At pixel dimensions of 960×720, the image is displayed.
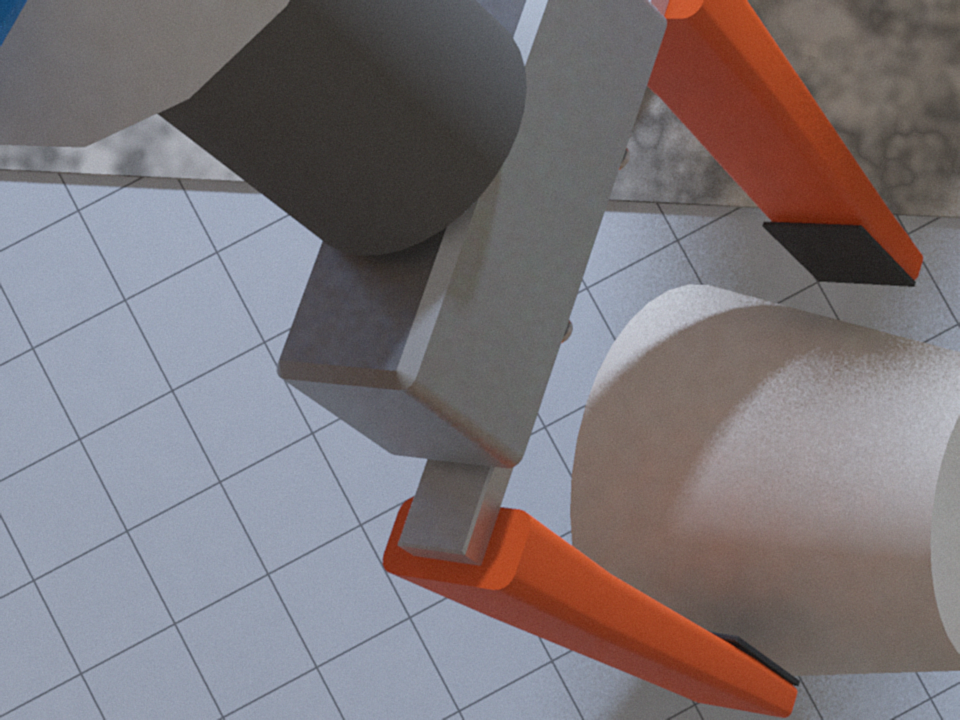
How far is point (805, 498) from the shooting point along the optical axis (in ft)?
1.688

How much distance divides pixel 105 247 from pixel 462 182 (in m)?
0.243

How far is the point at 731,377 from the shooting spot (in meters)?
0.532

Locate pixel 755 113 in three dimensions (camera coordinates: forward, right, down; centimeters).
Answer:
(50.0, 5.3, -4.8)

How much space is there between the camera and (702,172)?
2.094ft

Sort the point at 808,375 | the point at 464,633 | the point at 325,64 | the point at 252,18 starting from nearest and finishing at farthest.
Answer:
the point at 252,18 → the point at 325,64 → the point at 808,375 → the point at 464,633

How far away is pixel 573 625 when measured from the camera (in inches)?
18.03

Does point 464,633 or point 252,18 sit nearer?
point 252,18

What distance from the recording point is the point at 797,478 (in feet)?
1.693

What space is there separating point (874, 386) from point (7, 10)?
246mm

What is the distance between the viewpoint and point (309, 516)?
2.063 feet

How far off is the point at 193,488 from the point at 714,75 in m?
0.199

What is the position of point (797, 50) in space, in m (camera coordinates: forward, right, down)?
(0.642, 0.079, -0.077)

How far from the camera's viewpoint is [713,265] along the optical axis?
63.7 cm

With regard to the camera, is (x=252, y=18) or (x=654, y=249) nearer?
(x=252, y=18)

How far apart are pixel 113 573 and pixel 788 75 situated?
223 millimetres

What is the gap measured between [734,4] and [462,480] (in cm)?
10.6

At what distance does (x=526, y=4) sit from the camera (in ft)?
1.422

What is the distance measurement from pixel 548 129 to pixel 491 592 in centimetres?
8.0

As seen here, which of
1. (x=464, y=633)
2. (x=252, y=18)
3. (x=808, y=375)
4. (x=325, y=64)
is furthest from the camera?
(x=464, y=633)

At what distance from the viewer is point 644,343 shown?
1.791 feet

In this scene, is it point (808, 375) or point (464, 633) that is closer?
point (808, 375)

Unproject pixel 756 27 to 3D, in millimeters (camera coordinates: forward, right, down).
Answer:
(487, 52, -63)
